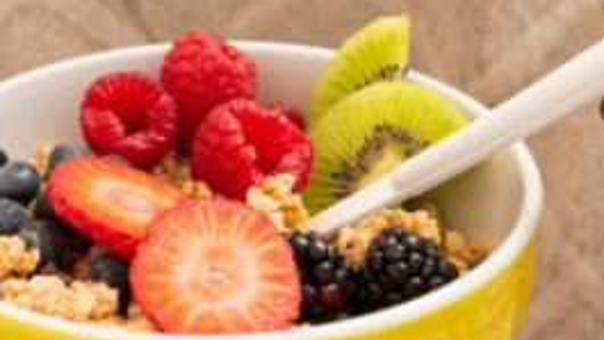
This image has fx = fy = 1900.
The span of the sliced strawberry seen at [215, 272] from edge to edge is 0.037 meters.
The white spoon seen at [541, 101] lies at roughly 0.416 meters from the camera.
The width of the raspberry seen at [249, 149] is 0.024 meters.
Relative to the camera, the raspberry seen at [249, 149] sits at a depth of 0.451 meters.
